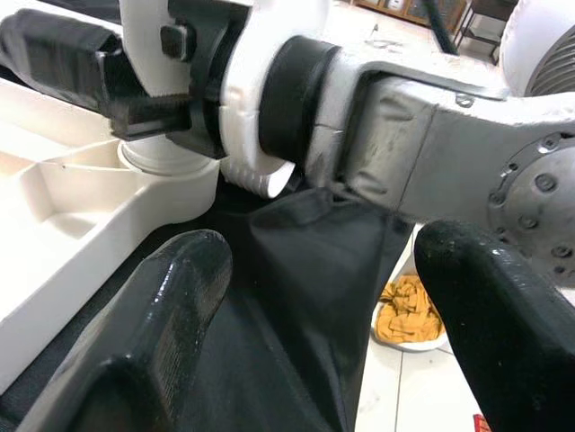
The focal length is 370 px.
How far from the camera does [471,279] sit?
74 millimetres

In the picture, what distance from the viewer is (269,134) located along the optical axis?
112 millimetres

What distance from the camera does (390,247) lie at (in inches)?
8.61

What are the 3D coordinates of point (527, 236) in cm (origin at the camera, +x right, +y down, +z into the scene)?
(6.8, 0.7, 10.3)

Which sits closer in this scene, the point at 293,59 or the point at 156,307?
the point at 156,307

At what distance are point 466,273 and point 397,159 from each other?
0.147 ft

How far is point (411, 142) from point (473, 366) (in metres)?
0.061

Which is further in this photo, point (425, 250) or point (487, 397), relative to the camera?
point (425, 250)

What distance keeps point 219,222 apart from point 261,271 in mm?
40

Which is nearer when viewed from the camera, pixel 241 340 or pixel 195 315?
pixel 195 315

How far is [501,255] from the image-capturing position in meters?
0.071

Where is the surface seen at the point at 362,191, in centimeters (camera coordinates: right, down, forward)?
(2.3, -0.7, 11.8)

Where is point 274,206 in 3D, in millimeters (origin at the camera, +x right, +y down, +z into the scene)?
(-10, -3, 216)

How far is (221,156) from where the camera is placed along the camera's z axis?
0.126 meters

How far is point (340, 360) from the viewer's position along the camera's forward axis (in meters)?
0.155

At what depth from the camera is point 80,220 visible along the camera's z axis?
170 mm

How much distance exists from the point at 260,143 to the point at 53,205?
0.384ft

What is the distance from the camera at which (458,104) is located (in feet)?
0.324

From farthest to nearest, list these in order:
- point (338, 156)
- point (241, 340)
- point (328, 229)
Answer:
point (328, 229) > point (241, 340) > point (338, 156)

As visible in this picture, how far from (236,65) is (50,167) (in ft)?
0.389

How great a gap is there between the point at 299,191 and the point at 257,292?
8.1 cm

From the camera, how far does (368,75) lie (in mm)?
104

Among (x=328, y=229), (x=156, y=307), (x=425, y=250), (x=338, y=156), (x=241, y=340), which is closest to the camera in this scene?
(x=156, y=307)
